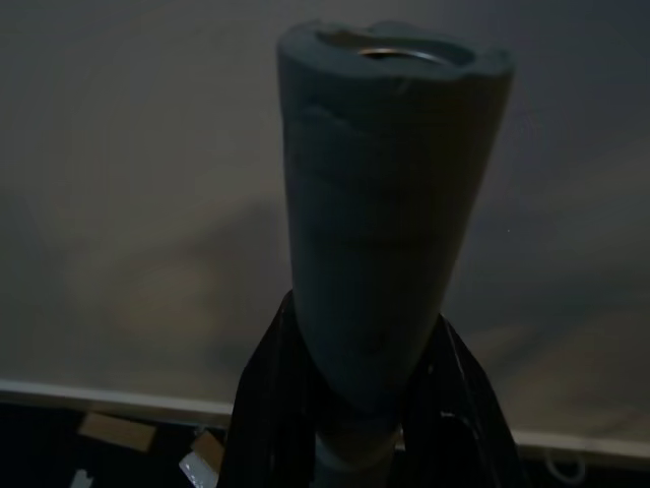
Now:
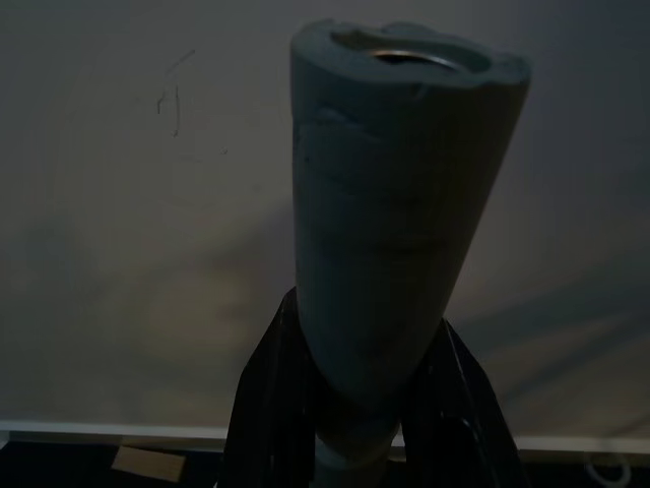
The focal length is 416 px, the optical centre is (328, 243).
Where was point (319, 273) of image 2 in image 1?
on the gripper
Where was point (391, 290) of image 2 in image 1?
on the gripper
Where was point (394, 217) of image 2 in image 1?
on the gripper
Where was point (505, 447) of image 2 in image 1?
on the gripper
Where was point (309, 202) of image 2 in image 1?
on the gripper
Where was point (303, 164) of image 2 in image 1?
on the gripper
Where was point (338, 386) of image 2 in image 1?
on the gripper
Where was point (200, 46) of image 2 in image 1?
out of view
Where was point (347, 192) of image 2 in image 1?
on the gripper
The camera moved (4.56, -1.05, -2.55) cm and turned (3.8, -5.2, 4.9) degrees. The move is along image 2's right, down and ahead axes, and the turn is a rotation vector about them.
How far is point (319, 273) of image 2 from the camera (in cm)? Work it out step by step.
Same point in image 1: it moves with the camera, so can't triangulate
Estimated depth ≈ 6.1 cm
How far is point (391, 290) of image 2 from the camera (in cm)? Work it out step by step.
Same point in image 1: it moves with the camera, so can't triangulate
Estimated depth ≈ 5.9 cm
